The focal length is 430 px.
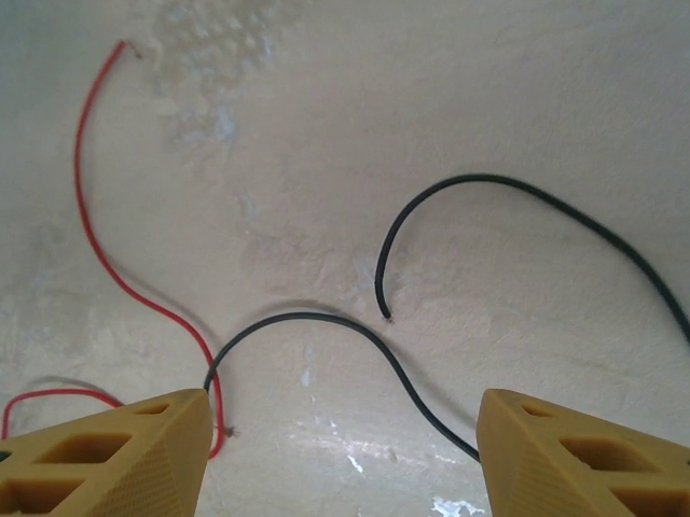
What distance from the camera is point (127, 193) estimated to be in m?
0.243

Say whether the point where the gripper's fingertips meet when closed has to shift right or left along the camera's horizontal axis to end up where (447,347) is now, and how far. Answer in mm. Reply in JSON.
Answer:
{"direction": "right", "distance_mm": 43}

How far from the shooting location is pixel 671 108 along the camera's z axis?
0.478 feet

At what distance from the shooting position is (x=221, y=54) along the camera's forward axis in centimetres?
21.8

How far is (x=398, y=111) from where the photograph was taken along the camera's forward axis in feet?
0.599

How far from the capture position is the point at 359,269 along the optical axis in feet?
0.621

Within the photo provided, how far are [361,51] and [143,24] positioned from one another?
0.448 ft

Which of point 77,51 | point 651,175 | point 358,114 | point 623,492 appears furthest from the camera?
point 77,51

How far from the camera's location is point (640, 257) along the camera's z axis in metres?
0.148

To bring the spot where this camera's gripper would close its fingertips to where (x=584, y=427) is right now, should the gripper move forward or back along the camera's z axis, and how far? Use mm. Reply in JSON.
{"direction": "back", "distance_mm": 20}

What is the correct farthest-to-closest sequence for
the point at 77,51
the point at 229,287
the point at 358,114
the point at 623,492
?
the point at 77,51
the point at 229,287
the point at 358,114
the point at 623,492

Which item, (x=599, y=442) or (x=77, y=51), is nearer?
(x=599, y=442)

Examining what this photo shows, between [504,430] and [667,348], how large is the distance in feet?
0.347

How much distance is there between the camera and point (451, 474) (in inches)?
6.86

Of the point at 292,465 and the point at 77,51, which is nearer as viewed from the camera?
the point at 292,465

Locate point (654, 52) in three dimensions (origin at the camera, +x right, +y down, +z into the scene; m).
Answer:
(0.110, -0.071, 0.148)

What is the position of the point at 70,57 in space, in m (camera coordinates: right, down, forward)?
(-0.169, -0.123, 0.261)

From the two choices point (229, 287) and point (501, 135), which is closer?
point (501, 135)

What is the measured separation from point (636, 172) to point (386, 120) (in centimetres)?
9.7

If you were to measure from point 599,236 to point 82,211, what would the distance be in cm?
27.3

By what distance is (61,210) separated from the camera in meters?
0.264

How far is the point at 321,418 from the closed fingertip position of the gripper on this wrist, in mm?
111

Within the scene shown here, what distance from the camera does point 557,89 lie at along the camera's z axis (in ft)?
0.522

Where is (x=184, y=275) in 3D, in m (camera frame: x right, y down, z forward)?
(-0.084, 0.010, 0.227)

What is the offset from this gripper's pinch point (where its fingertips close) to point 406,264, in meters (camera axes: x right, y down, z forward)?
(0.027, -0.030, 0.087)

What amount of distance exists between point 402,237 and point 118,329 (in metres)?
0.176

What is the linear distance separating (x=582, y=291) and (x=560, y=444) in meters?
0.104
